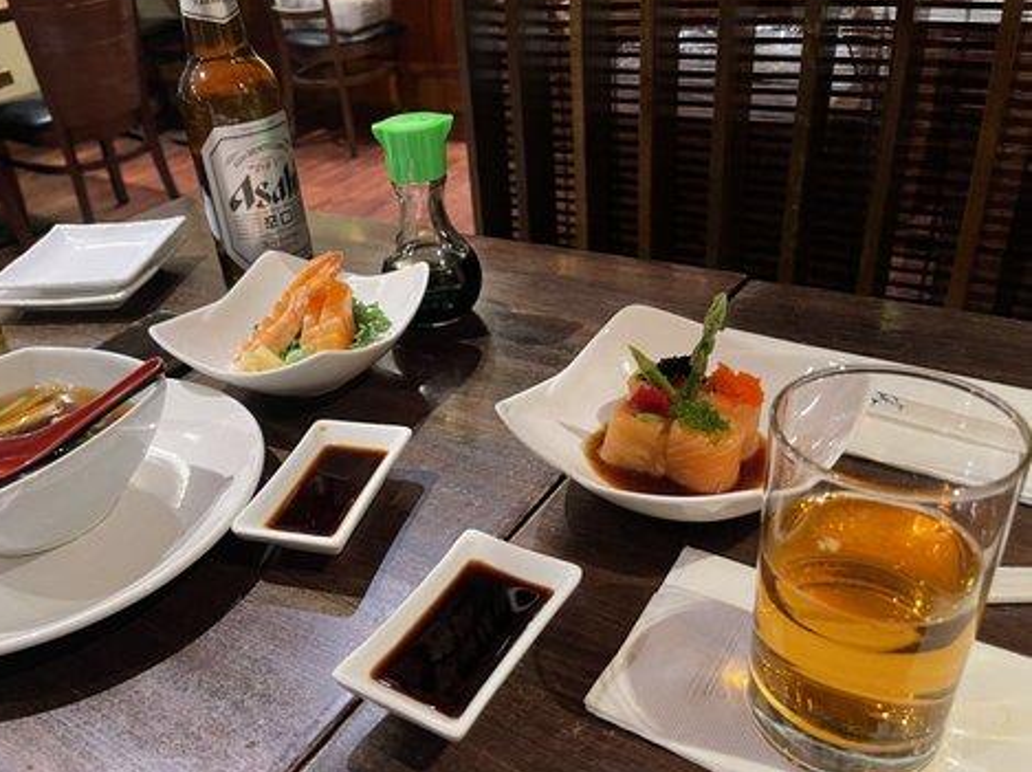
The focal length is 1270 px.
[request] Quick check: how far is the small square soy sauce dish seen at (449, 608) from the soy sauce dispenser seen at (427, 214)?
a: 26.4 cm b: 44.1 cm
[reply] a
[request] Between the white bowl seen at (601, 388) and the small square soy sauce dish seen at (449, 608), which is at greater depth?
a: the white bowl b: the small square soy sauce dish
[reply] a
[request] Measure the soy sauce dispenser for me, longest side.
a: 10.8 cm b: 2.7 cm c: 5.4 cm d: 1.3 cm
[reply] a
